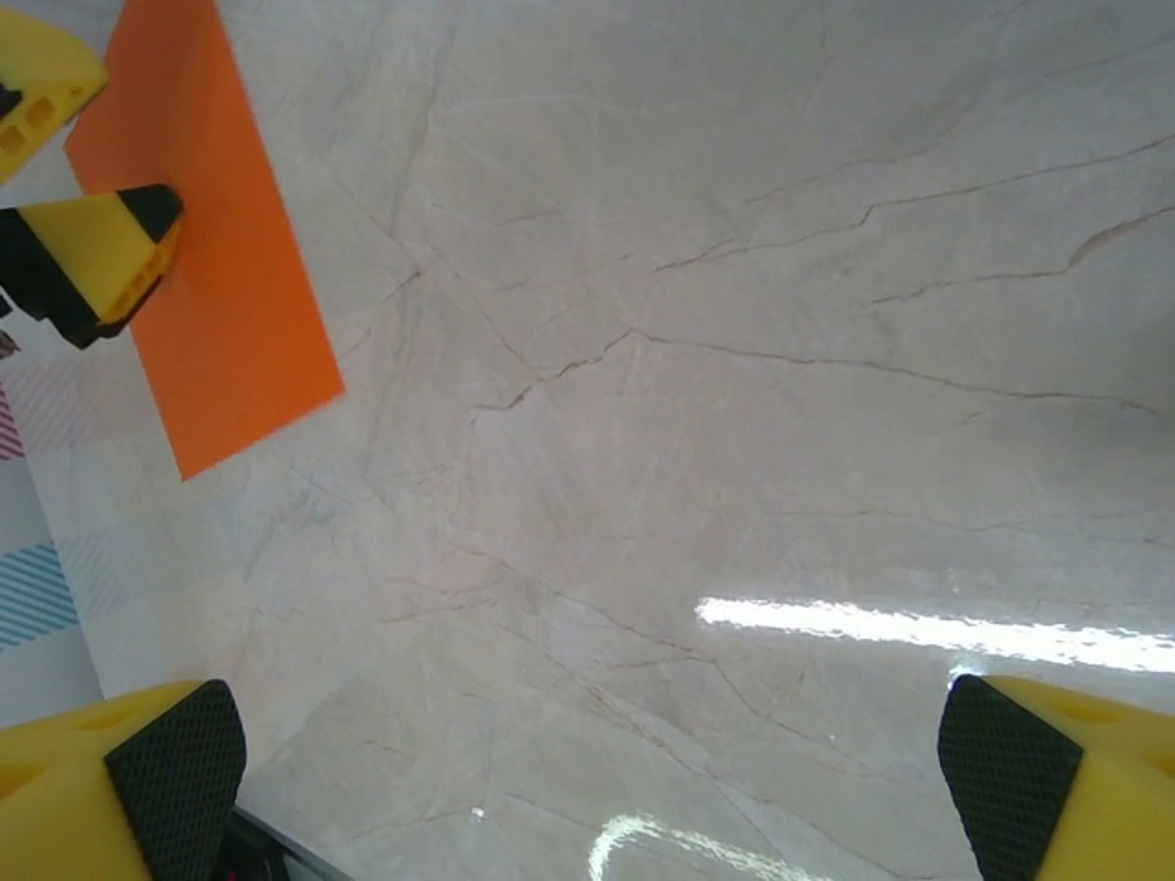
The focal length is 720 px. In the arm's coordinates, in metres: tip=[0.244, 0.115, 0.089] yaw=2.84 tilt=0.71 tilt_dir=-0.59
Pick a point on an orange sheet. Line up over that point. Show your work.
Orange sheet: at (230, 338)
Going straight down, the gripper lands at: (834, 522)
Offset right in the image ~ -0.277 m
Offset up in the image ~ 0.021 m
Image right, in the arm's axes = (cos(yaw), sin(yaw)) = (cos(2.84), sin(2.84)) = (-0.955, 0.297)
Image up, in the arm's axes = (-sin(yaw), cos(yaw)) = (-0.297, -0.955)
Move = offset right * image right + offset up * image up = -0.277 * (-0.955, 0.297) + 0.021 * (-0.297, -0.955) = (0.258, -0.102) m
Goal = tip + move = (0.244, 0.115) + (0.258, -0.102) = (0.502, 0.013) m
Length of the move = sqrt(0.258**2 + (-0.102)**2) = 0.277 m
Lined up before the move (within 0.02 m)? 0.277 >= 0.02, so no
